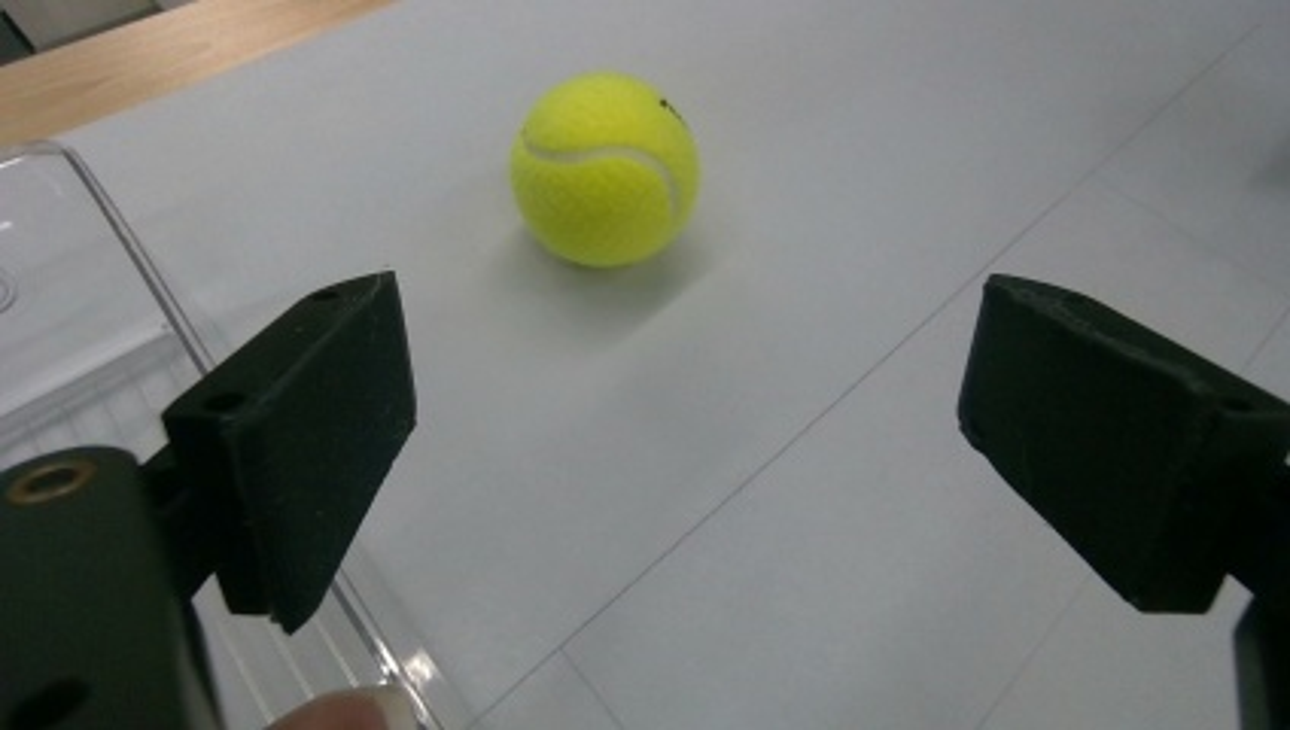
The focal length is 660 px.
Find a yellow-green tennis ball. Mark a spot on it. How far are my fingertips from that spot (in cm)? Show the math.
Where the fingertips would meet: at (674, 336), depth ≈ 10.8 cm
Yellow-green tennis ball: at (603, 153), depth ≈ 20.5 cm
Forward = object depth − fingertip depth = 20.5 − 10.8 = 9.7 cm
Right of the fingertips ≈ -1.8 cm
Down from the fingertips ≈ -6.1 cm
Distance = √(forward² + right² + down²) = √(9.7² + (-1.8)² + (-6.1)²) = 11.6 cm
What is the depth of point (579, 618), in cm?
18.9
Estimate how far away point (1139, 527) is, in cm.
7.1
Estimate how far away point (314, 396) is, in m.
0.074
